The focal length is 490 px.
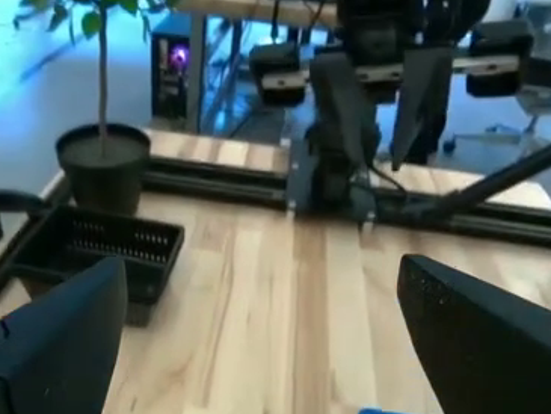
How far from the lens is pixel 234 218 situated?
0.678 metres

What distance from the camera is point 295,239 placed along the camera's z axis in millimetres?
660

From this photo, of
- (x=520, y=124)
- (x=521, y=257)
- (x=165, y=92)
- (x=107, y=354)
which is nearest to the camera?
(x=107, y=354)

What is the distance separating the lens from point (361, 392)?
1.574ft

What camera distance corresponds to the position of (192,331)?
1.658ft

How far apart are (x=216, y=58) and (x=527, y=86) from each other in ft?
5.618

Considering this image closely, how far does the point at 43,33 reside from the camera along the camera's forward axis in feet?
12.223

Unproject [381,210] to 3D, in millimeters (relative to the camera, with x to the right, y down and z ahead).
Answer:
(146, 5, 713)

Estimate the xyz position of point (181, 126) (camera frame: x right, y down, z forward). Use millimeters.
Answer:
(-527, -452, 2685)

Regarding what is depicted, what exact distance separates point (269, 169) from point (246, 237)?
172mm

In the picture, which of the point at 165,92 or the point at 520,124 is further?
the point at 520,124

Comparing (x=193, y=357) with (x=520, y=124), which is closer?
(x=193, y=357)

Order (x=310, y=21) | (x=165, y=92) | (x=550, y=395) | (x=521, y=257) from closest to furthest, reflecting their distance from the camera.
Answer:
(x=550, y=395), (x=521, y=257), (x=310, y=21), (x=165, y=92)

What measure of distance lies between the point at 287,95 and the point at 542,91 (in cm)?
251.2

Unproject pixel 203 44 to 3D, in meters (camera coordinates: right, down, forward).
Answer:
(-0.330, -0.732, 2.163)

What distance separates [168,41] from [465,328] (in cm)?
276.9

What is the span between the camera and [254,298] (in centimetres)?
55.9

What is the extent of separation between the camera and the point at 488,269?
0.665 metres

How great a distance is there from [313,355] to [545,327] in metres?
0.450

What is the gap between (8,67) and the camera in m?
3.105

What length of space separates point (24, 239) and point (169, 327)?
7.36 inches

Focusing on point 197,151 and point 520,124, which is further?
point 520,124

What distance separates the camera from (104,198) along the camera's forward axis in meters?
0.585
